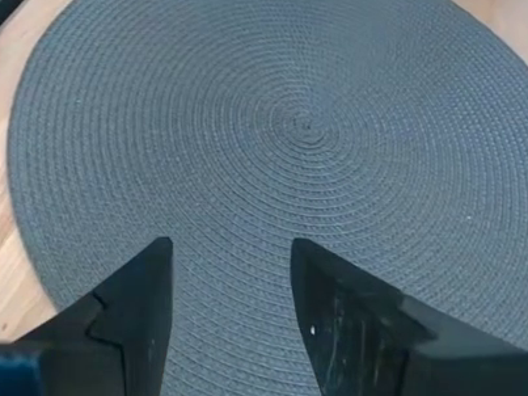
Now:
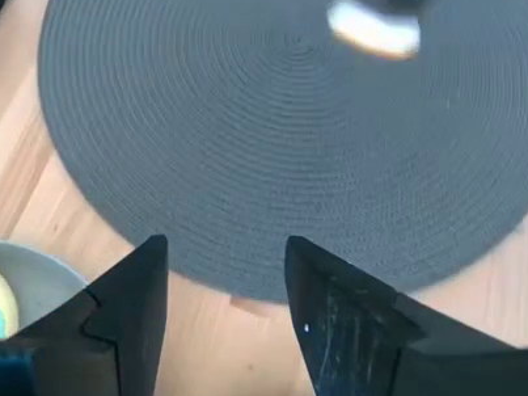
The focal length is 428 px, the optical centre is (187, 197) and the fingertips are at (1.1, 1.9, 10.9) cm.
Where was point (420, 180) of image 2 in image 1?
[439, 302]
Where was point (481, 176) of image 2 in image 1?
[506, 306]
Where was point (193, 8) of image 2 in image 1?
[195, 77]
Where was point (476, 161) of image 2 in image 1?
[499, 290]
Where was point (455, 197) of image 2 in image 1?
[480, 324]
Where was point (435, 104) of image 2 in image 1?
[456, 219]
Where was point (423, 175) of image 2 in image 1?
[442, 297]
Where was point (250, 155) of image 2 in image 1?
[246, 255]
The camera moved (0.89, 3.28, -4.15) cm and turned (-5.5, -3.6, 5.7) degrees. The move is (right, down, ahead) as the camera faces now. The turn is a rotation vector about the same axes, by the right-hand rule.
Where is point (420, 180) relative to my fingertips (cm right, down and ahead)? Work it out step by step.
Match in image 1: (439, 302)
Lens distortion: small
Corrected for the turn = (439, 302) rotated by (5.5, 3.6, -5.7) degrees = (480, 235)
Shift in x = 480 - 420 = 60 px
Pixels from centre = 480 - 187 = 293 px
Depth = (focal length * move right - pixels from centre * move ahead) / shift = (428 * 0.89 - 293 * (-4.15)) / 60 = (380.92 - (-1215.95)) / 60 = 1596.87 / 60 = 26.6 cm
Right of the camera ≈ 14.6 cm
Down from the camera ≈ -1.0 cm
Offset = (right, down, depth) - fingertips = (14.6, -1.0, 26.6) - (1.1, 1.9, 10.9) = (13.5, -2.9, 15.7) cm
If I closed now, would that point be between the fingertips? no
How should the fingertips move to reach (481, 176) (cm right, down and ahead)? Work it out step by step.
Match in image 1: (506, 306)
Lens distortion: small
Corrected for the turn = (506, 306) rotated by (5.5, 3.6, -5.7) degrees = (552, 233)
Shift in x = 552 - 481 = 71 px
Pixels from centre = 552 - 187 = 365 px
Depth = (focal length * move right - pixels from centre * move ahead) / shift = (428 * 0.89 - 365 * (-4.15)) / 71 = (380.92 - (-1514.75)) / 71 = 1895.67 / 71 = 26.7 cm
Right of the camera ≈ 18.6 cm
Down from the camera ≈ -1.3 cm
Offset = (right, down, depth) - fingertips = (18.6, -1.3, 26.7) - (1.1, 1.9, 10.9) = (17.5, -3.2, 15.8) cm
If I closed now, would that point be between the fingertips? no
